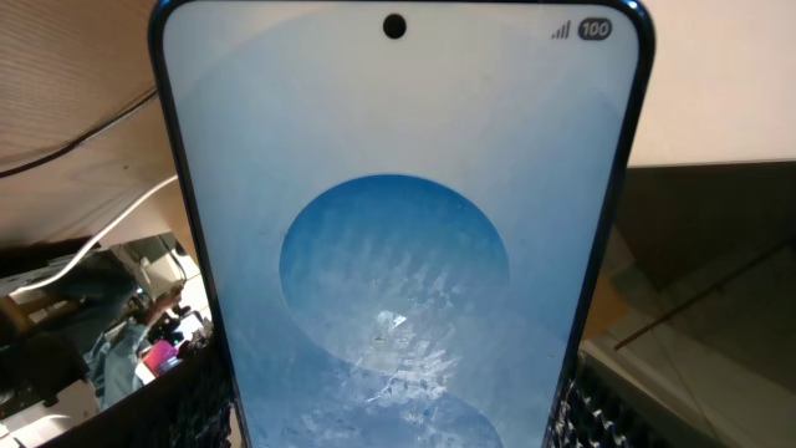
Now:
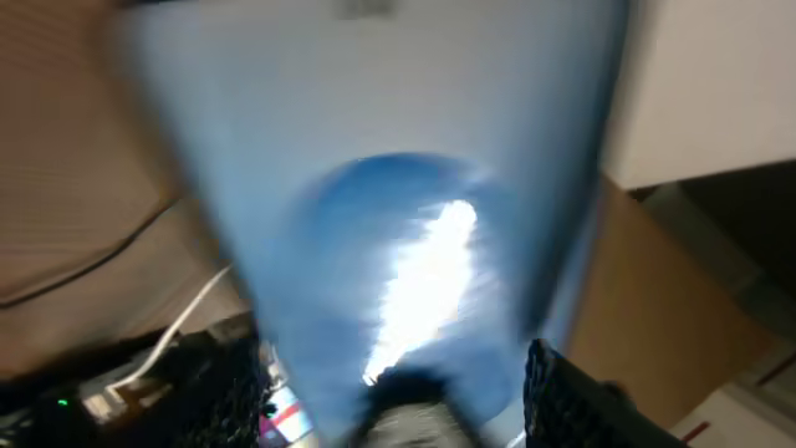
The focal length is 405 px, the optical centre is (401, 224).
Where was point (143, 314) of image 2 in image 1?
[68, 219]
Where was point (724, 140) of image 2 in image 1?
hidden
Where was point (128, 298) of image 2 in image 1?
[58, 201]
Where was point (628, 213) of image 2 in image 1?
hidden
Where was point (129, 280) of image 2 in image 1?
[64, 183]
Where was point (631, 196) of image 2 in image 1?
hidden
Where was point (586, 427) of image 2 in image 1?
on the gripper
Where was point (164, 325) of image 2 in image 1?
[88, 234]
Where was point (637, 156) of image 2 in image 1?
hidden
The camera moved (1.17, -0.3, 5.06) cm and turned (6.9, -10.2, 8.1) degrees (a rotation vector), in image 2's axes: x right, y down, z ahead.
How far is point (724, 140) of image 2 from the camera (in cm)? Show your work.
Match in image 1: hidden, so can't triangulate
Estimated depth ≈ 47.8 cm
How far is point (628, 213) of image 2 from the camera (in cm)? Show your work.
Match in image 1: hidden, so can't triangulate
Estimated depth ≈ 82.3 cm
